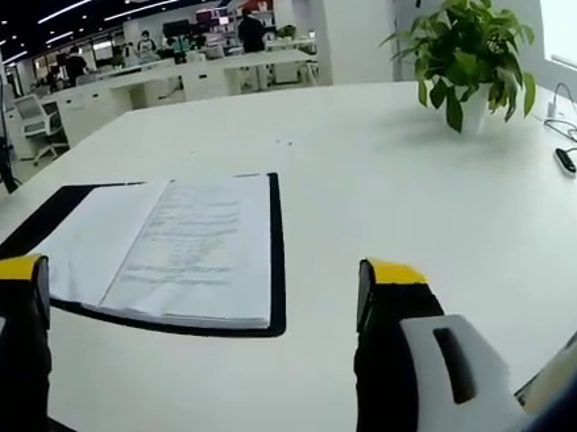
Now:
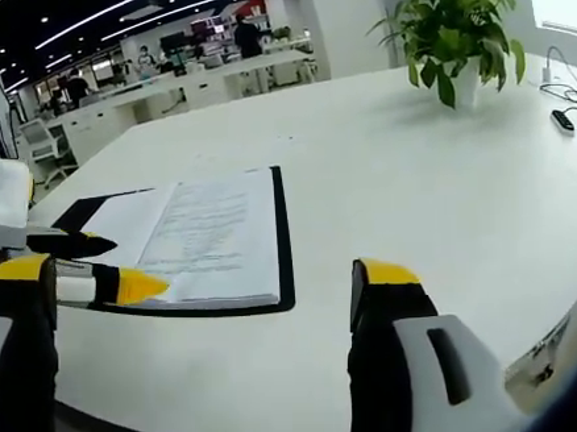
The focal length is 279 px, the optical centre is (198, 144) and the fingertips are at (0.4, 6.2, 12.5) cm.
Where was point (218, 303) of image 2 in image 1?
[205, 322]
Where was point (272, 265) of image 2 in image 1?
[263, 285]
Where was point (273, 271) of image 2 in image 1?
[264, 292]
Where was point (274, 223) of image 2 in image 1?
[268, 237]
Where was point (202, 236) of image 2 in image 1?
[191, 244]
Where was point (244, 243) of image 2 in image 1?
[235, 256]
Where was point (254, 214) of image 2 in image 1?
[248, 225]
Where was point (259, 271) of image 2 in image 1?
[249, 290]
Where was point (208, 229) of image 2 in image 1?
[199, 237]
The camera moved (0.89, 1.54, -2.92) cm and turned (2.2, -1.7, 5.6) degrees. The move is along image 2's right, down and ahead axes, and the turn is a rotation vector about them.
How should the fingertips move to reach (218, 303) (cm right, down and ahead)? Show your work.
Match in image 1: (205, 322)
Lens distortion: too large to triangulate
Depth by eye ≈ 25.2 cm
Right of the camera ≈ 2.0 cm
Down from the camera ≈ 16.4 cm
Offset = (right, down, depth) - fingertips = (2.0, 16.4, 25.2) - (0.4, 6.2, 12.5) = (1.6, 10.2, 12.7) cm
Between the fingers? no
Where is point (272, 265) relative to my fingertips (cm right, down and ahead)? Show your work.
Match in image 1: (263, 285)
Lens distortion: too large to triangulate
Depth by eye ≈ 27.6 cm
Right of the camera ≈ 8.0 cm
Down from the camera ≈ 13.2 cm
Offset = (right, down, depth) - fingertips = (8.0, 13.2, 27.6) - (0.4, 6.2, 12.5) = (7.6, 7.0, 15.1) cm
Between the fingers? no
